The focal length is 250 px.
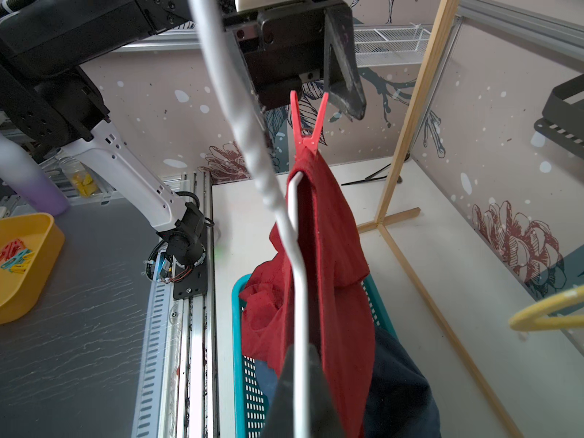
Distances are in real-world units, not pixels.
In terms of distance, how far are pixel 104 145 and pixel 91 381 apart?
1.304 feet

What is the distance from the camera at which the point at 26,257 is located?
61.2 cm

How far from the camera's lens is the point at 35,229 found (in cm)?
64.5

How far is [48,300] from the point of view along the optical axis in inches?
21.86

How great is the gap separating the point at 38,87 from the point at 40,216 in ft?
1.521

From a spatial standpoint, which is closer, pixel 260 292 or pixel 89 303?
pixel 260 292

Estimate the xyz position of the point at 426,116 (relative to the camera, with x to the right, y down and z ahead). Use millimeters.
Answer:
(468, -334, 838)

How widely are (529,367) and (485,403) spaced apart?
124 millimetres

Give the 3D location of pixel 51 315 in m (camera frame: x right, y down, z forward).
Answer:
(-0.508, 0.190, 0.536)

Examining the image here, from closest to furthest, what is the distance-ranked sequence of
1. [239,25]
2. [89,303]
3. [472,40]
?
[239,25] < [89,303] < [472,40]

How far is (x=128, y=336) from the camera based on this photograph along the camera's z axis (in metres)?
0.509

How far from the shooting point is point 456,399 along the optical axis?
1.429ft

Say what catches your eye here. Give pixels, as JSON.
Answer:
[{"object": "white hanger", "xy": [298, 265]}, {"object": "red clothespin", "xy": [307, 142]}]

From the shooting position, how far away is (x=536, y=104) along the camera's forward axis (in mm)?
526

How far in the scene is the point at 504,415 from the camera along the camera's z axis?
0.416 m

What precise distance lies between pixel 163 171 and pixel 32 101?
514 mm

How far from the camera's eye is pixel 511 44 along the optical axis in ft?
1.783

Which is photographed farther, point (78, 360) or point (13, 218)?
point (13, 218)
